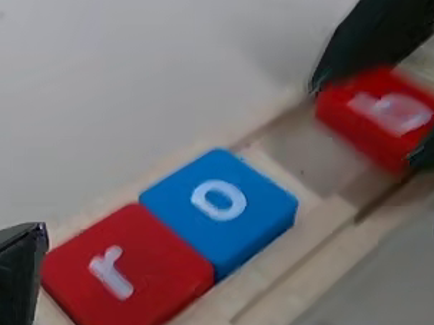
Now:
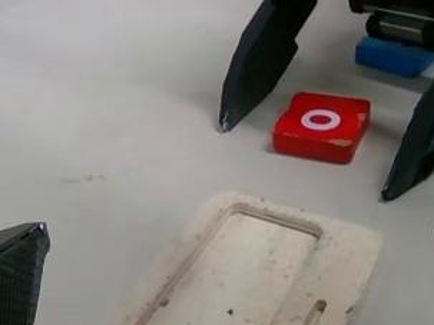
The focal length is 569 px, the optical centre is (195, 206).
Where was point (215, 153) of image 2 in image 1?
hidden
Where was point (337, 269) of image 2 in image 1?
out of view
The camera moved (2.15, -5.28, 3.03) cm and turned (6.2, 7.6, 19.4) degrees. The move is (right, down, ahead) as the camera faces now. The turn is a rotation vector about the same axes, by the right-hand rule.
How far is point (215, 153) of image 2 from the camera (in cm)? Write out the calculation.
In image 1: hidden, so can't triangulate
Depth: about 22.0 cm
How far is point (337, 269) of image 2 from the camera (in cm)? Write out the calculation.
In image 1: out of view, so can't triangulate
Depth: about 16.2 cm
